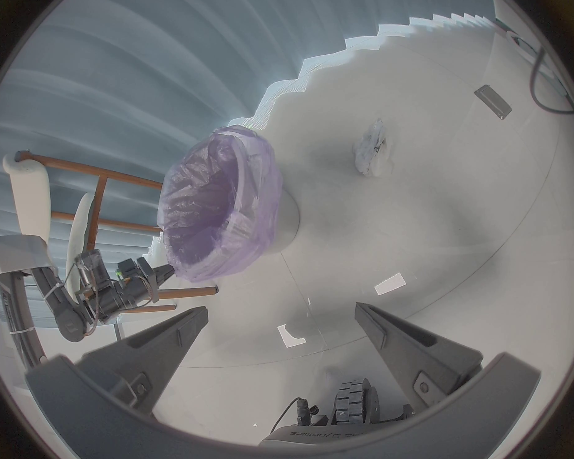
The surface at (213, 367) farther than the surface at (371, 297) by? No need to be exact. Reply in plain English. In this image, the surface at (213, 367) is behind the surface at (371, 297) by roughly 170 millimeters.
Depth of the surface at (258, 336) from the viewer? No need to be exact. Reply in plain English. Along the camera's viewing axis, the surface at (258, 336) is 415 millimeters out.
the depth at the surface at (417, 136)? No need to be exact. Reply in plain English. Along the camera's viewing axis, the surface at (417, 136) is 293 millimeters out.
Find the distance between the surface at (310, 191) and the camera. No need to be exact. Reply in plain English. Along the camera's viewing axis, the surface at (310, 191) is 409 millimeters out.
Hey, which is nearer the camera, the surface at (218, 359) or the surface at (290, 312)? Reply in plain English. For the surface at (218, 359) versus the surface at (290, 312), closer to the camera is the surface at (290, 312).
what's the real distance the surface at (310, 191) to the surface at (290, 312)
No need to be exact. Reply in plain English. The surface at (310, 191) and the surface at (290, 312) sit about 316 millimeters from each other.
If you stretched a string from the surface at (218, 359) straight to the surface at (258, 336), how long would it be? No need to be exact. Reply in plain English. The vector from the surface at (218, 359) to the surface at (258, 336) has a length of 256 millimeters.
